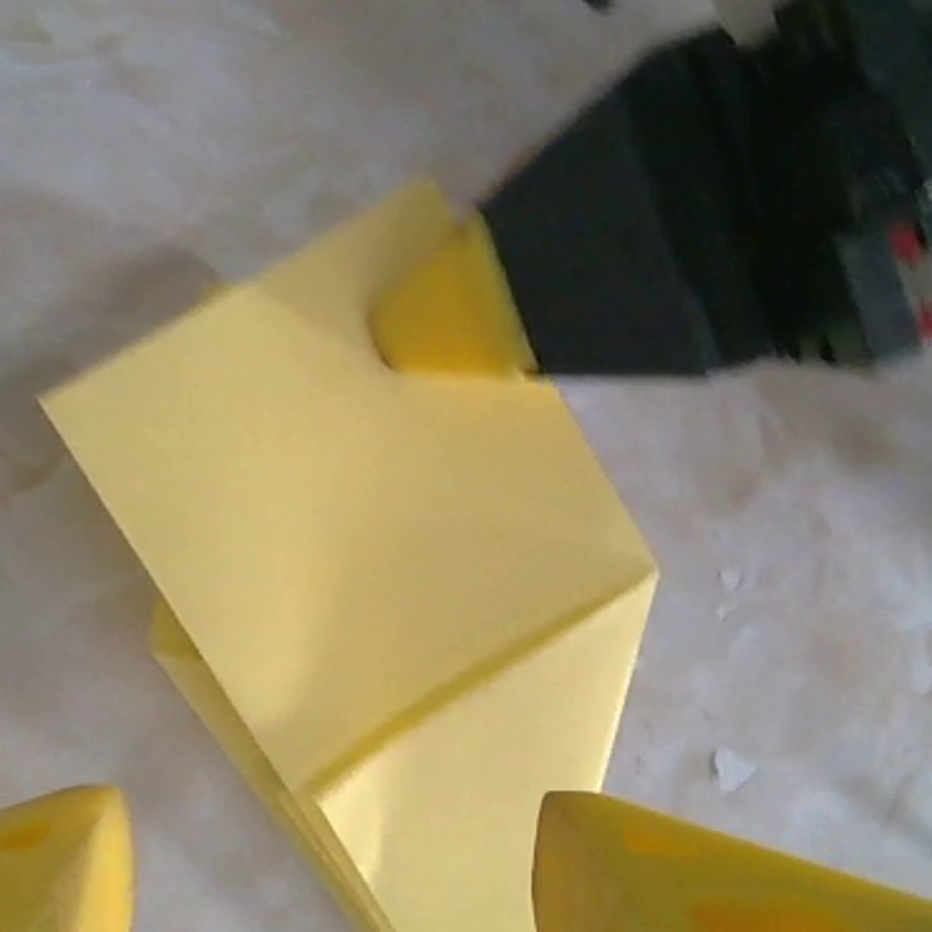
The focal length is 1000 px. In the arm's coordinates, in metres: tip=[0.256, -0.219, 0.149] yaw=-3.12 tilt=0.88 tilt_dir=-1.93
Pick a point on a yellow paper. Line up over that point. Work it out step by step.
Yellow paper: pixel (401, 568)
Spot straight below the gripper: (71, 832)
Gap right in the image ≈ 0.057 m
Gap up in the image ≈ 0.055 m
Image right, in the arm's axes = (cos(yaw), sin(yaw)) = (cos(-3.12), sin(-3.12)) = (-1.000, -0.022)
Image up, in the arm's axes = (-sin(yaw), cos(yaw)) = (0.022, -1.000)
Move = gap right × image right + gap up × image up = 0.057 × (-1.000, -0.022) + 0.055 × (0.022, -1.000) = (-0.056, -0.056) m
Target = tip + move = (0.256, -0.219) + (-0.056, -0.056) = (0.200, -0.275) m
Distance to move = √((-0.056)² + (-0.056)²) = 0.079 m
Lined up before the move (within 0.02 m)? 0.079 ≥ 0.02, so no
